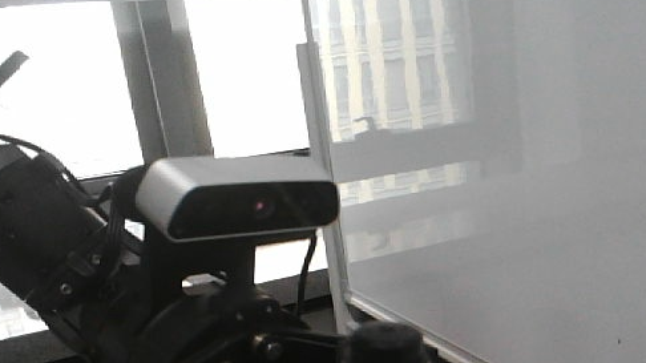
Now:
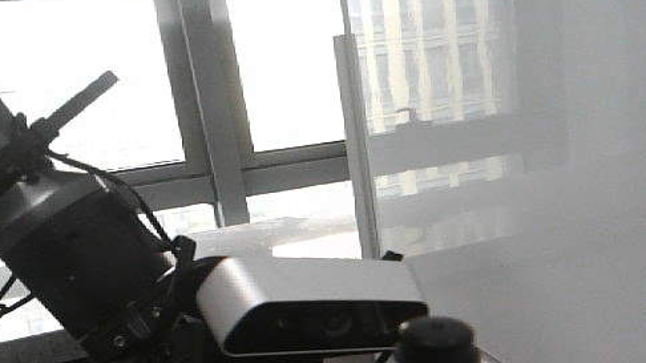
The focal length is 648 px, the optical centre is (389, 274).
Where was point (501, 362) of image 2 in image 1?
[462, 349]
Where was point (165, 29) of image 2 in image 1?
[124, 39]
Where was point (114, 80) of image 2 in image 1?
moved
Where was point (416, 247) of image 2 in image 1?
[378, 251]
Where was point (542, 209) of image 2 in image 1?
[498, 205]
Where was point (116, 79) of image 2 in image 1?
moved
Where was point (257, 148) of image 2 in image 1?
[218, 156]
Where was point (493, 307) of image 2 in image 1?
[455, 299]
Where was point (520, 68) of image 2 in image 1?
[474, 76]
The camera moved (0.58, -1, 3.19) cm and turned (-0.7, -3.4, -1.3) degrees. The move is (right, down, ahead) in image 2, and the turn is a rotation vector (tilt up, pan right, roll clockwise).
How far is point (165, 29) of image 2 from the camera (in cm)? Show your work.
Same point in image 1: (124, 39)
Lens distortion: small
With the camera's turn undone = (124, 39) rotated by (0.7, 3.4, 1.3) degrees = (172, 30)
Disparity in x = 172 - 165 = 7 px, too small to triangulate
Depth ≈ 147.1 cm
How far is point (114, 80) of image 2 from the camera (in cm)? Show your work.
Same point in image 1: it moved, so can't triangulate
Depth ≈ 31.2 cm
